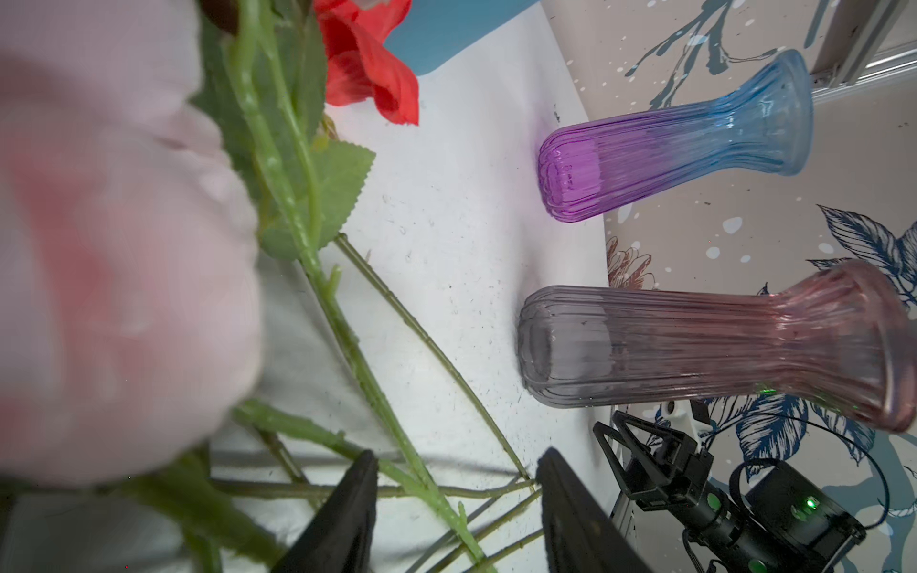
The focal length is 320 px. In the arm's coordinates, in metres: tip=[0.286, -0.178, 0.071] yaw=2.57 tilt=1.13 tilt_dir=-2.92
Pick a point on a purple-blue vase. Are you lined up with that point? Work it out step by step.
Purple-blue vase: pixel (609, 162)
Spot straight below the gripper: (326, 440)
Offset right in the image ≈ 0.258 m
Offset up in the image ≈ 0.218 m
Image right, in the arm's axes = (cos(yaw), sin(yaw)) = (cos(2.57), sin(2.57)) = (-0.841, 0.541)
Image up, in the arm's axes = (-sin(yaw), cos(yaw)) = (-0.541, -0.841)
Move = offset right × image right + offset up × image up = 0.258 × (-0.841, 0.541) + 0.218 × (-0.541, -0.841) = (-0.335, -0.044) m
New position = tip + move = (0.286, -0.178) + (-0.335, -0.044) = (-0.049, -0.222) m
Distance to move = √((-0.335)² + (-0.044)²) = 0.338 m
Lined up (within 0.02 m)? 0.338 ≥ 0.02, so no
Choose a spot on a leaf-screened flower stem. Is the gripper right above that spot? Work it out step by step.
Leaf-screened flower stem: pixel (447, 363)
Spot straight below the gripper: (326, 440)
Offset right in the image ≈ 0.079 m
Offset up in the image ≈ 0.026 m
Image right, in the arm's axes = (cos(yaw), sin(yaw)) = (cos(2.57), sin(2.57)) = (-0.841, 0.541)
Image up, in the arm's axes = (-sin(yaw), cos(yaw)) = (-0.541, -0.841)
Move = offset right × image right + offset up × image up = 0.079 × (-0.841, 0.541) + 0.026 × (-0.541, -0.841) = (-0.081, 0.021) m
New position = tip + move = (0.286, -0.178) + (-0.081, 0.021) = (0.205, -0.157) m
Distance to move = √((-0.081)² + 0.021²) = 0.084 m
Lined up (within 0.02 m)? 0.084 ≥ 0.02, so no
